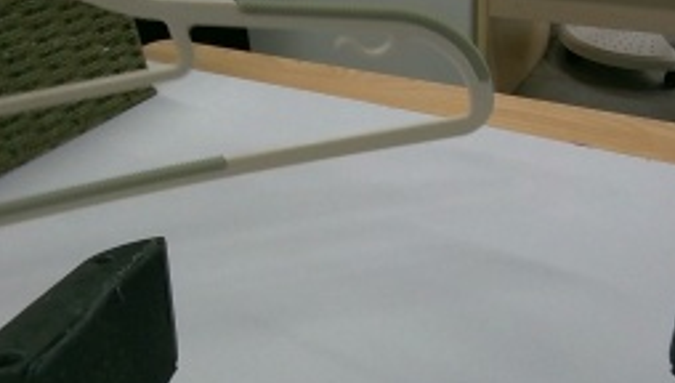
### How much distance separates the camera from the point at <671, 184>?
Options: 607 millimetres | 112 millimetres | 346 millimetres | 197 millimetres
346 millimetres

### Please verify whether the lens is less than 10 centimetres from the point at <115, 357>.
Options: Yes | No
Yes

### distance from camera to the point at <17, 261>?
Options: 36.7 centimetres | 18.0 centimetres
36.7 centimetres

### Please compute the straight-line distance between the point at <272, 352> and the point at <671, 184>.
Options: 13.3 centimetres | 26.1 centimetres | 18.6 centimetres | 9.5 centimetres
26.1 centimetres

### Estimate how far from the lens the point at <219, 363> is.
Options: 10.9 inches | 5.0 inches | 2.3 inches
10.9 inches

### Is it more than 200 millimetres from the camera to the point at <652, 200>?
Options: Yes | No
Yes

